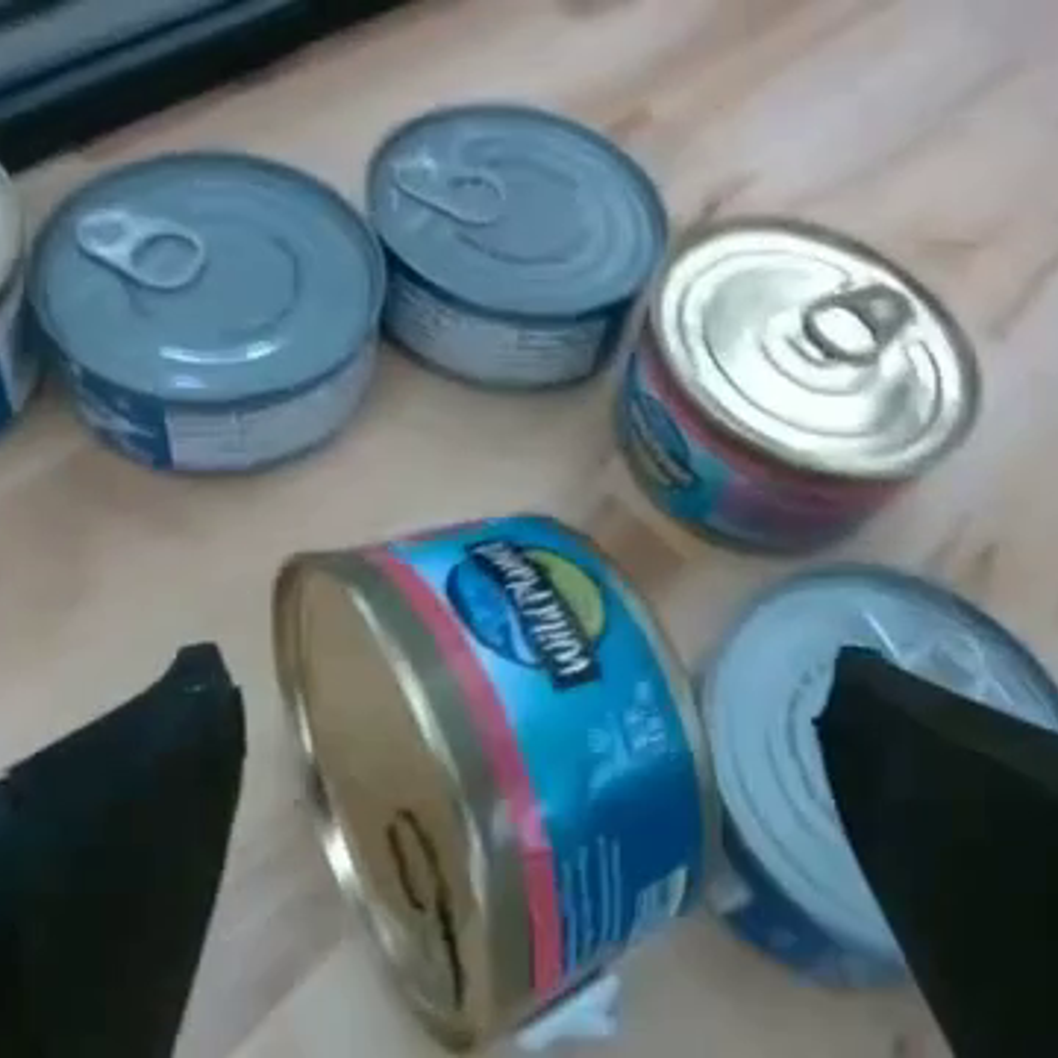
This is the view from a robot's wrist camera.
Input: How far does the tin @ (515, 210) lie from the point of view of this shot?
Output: 26.9 cm
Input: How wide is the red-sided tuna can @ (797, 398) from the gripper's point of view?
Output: 7.5 cm
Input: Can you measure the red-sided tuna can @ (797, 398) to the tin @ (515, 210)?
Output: 9.6 cm
